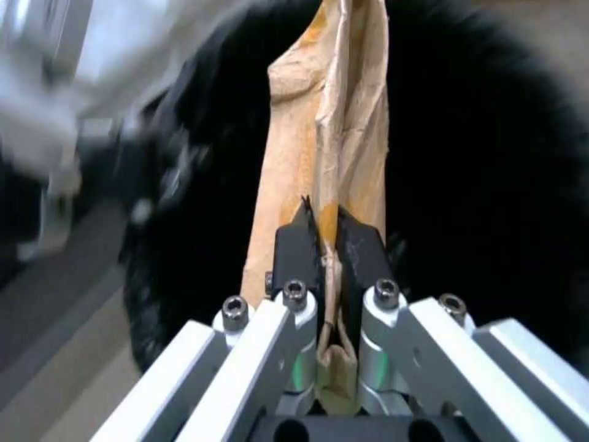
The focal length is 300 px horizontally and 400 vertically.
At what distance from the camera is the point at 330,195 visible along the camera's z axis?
0.400 ft

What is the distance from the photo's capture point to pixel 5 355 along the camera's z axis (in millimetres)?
546

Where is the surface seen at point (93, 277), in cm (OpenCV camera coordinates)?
(-42.9, 8.8, 62.9)

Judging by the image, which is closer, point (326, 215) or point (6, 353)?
point (326, 215)

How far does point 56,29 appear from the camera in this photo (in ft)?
1.282

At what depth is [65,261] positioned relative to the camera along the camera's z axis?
0.586m

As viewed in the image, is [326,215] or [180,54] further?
[180,54]

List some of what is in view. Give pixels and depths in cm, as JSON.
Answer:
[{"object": "bag", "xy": [325, 123], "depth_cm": 12.6}]

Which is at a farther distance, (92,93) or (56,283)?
(56,283)

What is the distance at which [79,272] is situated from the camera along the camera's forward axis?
608 mm

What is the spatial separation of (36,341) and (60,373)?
0.255 ft

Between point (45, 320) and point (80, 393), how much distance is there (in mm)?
149

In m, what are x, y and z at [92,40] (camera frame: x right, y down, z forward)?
(-0.288, -0.194, 0.420)

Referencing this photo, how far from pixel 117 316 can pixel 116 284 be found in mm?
73

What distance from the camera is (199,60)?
21.6 cm

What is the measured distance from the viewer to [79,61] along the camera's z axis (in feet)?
1.357

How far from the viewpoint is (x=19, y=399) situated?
542mm

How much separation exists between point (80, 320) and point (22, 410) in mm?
138
